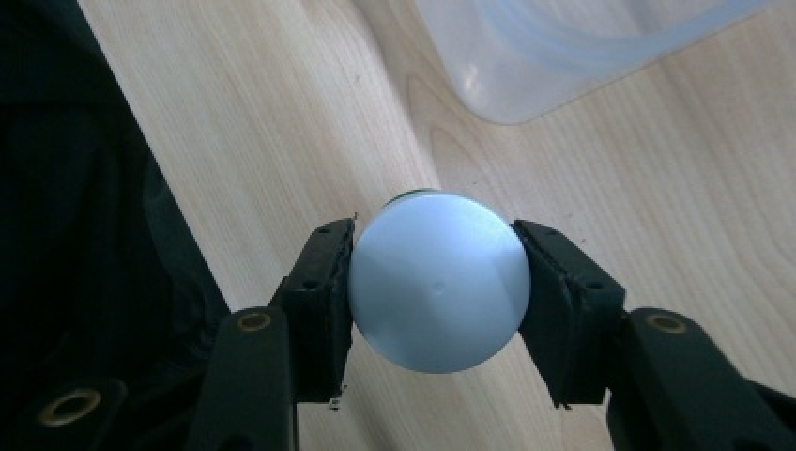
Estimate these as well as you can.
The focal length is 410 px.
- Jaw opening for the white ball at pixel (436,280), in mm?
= 38
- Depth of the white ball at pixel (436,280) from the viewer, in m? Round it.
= 0.08
